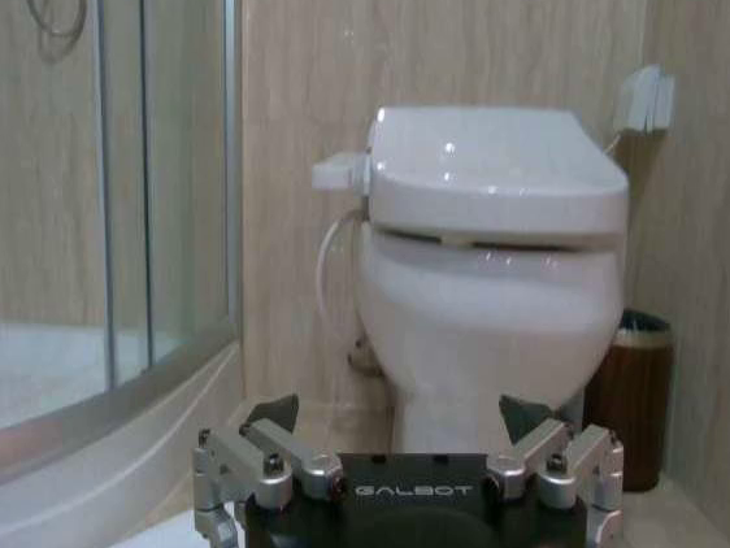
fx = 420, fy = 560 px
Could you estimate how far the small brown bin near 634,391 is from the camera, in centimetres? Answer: Around 89.2 cm.
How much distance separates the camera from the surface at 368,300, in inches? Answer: Around 26.2 in.
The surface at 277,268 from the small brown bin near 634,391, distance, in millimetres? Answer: They're about 918 mm apart.
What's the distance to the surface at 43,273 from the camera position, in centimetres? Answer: Somewhere near 126.7 cm.
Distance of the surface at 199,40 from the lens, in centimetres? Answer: Estimated at 118.0 cm.
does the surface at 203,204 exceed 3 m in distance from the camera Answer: No.
